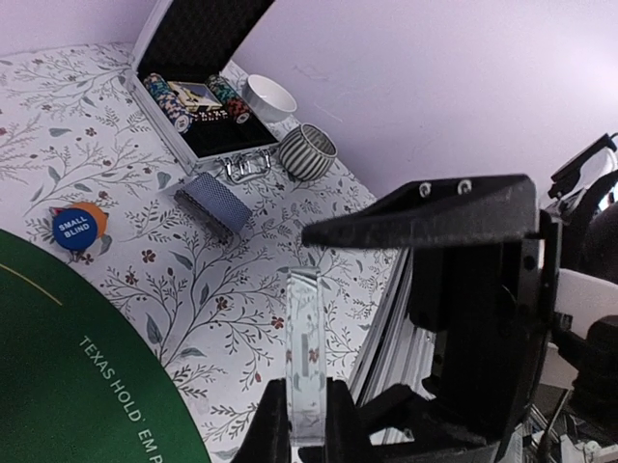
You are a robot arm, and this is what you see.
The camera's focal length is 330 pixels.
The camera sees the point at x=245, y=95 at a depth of 582 millimetres.
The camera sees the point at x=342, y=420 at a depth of 69 millimetres.
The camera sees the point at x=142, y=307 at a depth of 289 millimetres.
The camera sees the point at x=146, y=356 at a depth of 261 millimetres.
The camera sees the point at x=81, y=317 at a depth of 241 millimetres.
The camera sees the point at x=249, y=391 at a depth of 305 millimetres.
